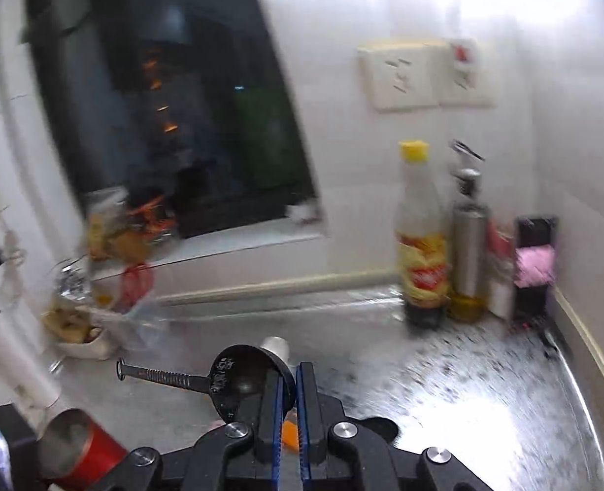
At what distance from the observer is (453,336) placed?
36.2cm

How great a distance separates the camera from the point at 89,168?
1.963 feet

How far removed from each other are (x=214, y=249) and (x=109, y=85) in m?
0.47

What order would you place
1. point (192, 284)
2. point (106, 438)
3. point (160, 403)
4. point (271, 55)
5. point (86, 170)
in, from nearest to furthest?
point (106, 438) < point (160, 403) < point (271, 55) < point (192, 284) < point (86, 170)

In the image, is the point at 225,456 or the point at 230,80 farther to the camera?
the point at 230,80

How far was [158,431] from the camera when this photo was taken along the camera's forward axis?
31.3cm

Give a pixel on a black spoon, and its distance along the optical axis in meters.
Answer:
[236, 382], 0.119 meters

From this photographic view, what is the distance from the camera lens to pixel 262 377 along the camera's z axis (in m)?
0.12

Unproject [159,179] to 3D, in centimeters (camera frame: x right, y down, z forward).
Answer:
(-30.2, -15.2, 59.3)

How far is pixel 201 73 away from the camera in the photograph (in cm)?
48.4

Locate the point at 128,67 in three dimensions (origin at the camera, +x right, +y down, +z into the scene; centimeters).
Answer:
(-35.6, -39.9, 48.9)

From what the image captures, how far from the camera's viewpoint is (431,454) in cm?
5.9

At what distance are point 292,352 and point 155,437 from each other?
23.0 centimetres

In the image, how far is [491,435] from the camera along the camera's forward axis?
0.22 meters

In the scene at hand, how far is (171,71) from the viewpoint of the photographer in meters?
0.49

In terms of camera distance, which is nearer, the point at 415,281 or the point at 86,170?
the point at 415,281

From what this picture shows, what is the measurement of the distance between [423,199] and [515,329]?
215 mm

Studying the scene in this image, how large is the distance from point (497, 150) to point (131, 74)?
0.68 m
